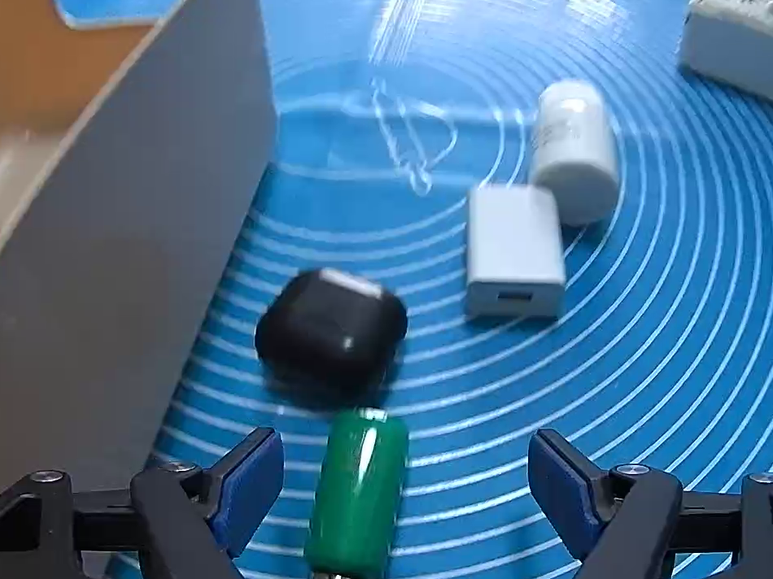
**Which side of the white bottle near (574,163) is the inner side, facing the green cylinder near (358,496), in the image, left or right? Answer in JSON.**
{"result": "left"}

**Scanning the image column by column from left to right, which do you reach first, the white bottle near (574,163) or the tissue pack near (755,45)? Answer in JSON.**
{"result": "the white bottle"}

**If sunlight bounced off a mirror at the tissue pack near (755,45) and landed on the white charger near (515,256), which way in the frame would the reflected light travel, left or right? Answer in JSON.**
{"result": "left"}

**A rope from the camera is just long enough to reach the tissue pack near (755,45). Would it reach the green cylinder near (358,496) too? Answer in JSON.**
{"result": "yes"}

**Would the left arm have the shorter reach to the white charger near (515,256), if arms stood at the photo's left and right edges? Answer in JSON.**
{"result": "no"}

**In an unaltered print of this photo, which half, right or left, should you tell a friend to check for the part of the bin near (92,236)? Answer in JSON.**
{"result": "left"}

